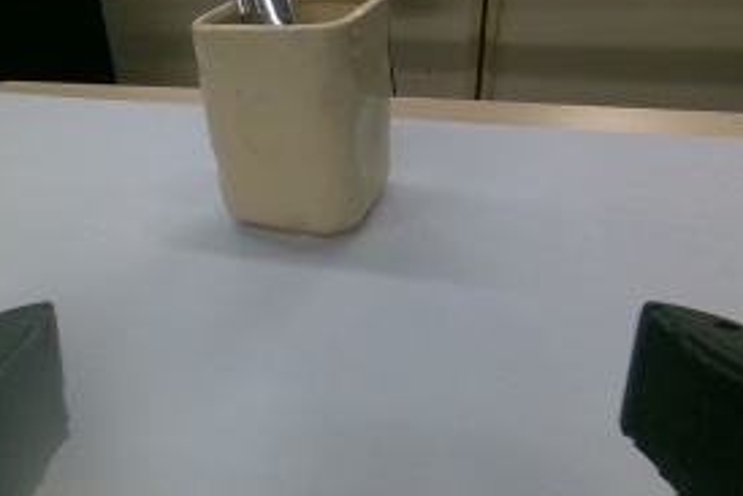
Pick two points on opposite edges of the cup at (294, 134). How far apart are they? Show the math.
Real size ≈ 10.3 cm
Opposite edges: (290, 27), (299, 232)
Size in pixels = sqrt((299 - 290)^2 + (232 - 27)^2) = 205 px
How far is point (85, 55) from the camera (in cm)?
134.6
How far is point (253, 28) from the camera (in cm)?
25.8
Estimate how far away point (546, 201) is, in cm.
32.4
